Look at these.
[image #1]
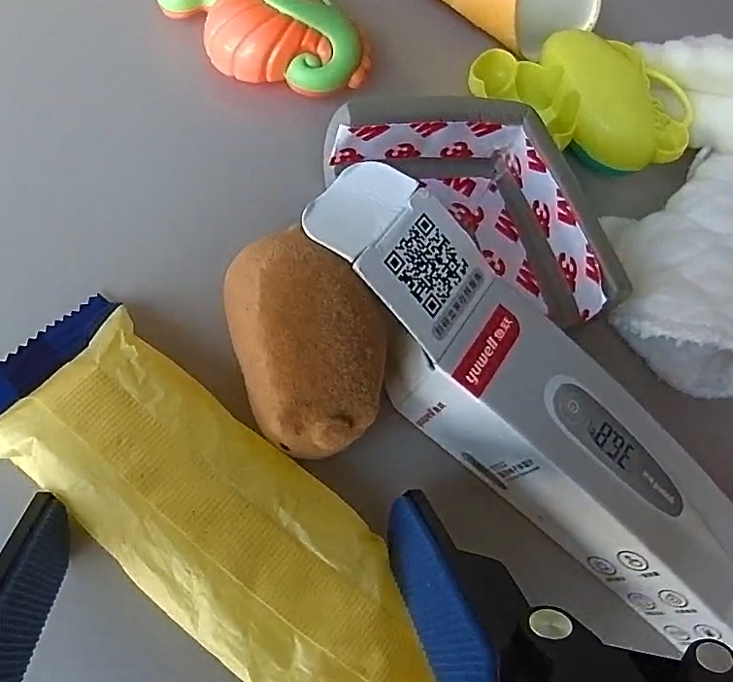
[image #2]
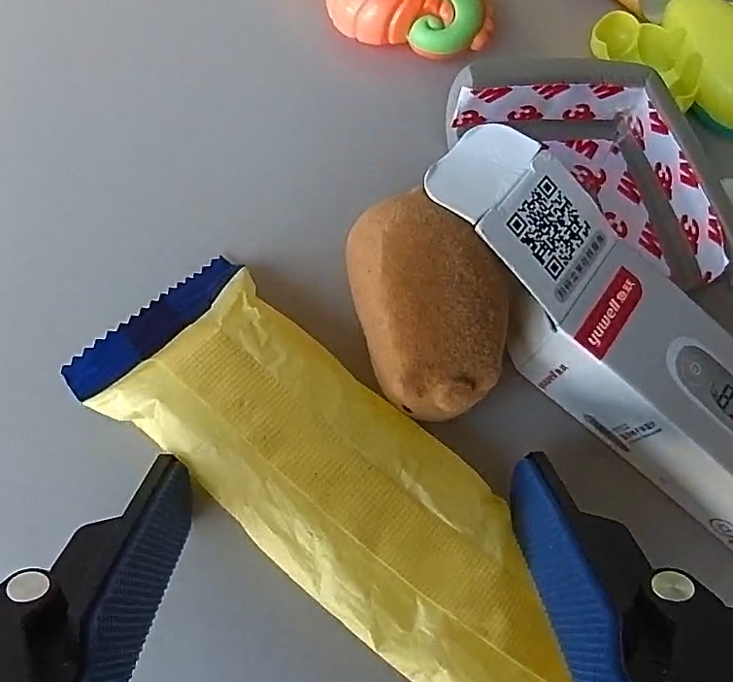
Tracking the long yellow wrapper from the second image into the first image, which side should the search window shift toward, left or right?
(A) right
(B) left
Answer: B
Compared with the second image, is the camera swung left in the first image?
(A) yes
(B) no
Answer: B
